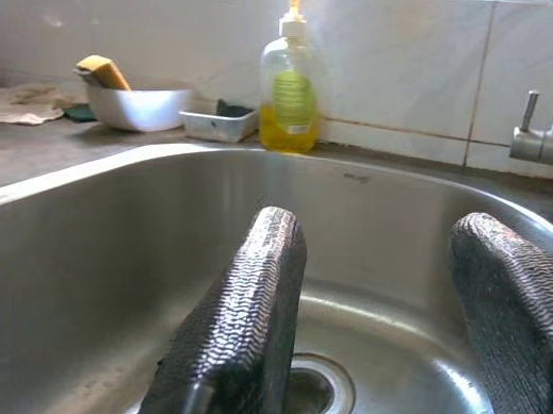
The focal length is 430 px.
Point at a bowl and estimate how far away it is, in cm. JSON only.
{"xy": [149, 109], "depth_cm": 51.5}
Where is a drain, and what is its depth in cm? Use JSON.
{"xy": [320, 397], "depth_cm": 43.5}
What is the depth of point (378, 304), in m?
0.52
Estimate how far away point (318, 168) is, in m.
0.51
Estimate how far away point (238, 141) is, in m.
0.53
